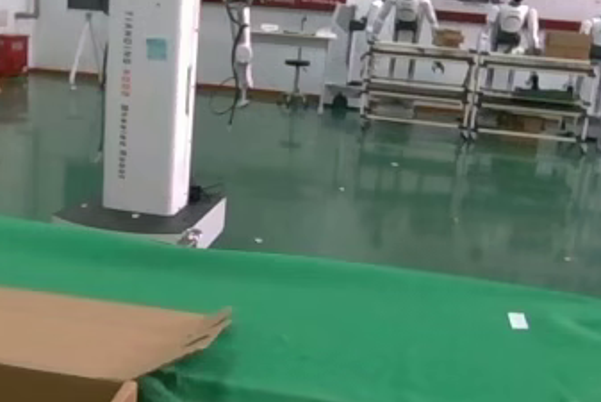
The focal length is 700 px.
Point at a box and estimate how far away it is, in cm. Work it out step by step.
Position in the image: (564, 45)
Edge pixels: (546, 42), (588, 48)
Size in the image = sqrt((588 - 546)^2 + (48 - 42)^2) = 42 px
Actual size: about 32.8 cm
Distance from the camera = focal length * actual size / size in the image = 700 * 32.8 / 42 = 546.7 cm
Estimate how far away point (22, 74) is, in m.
7.136
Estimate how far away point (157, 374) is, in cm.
54.0
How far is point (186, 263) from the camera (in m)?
0.789
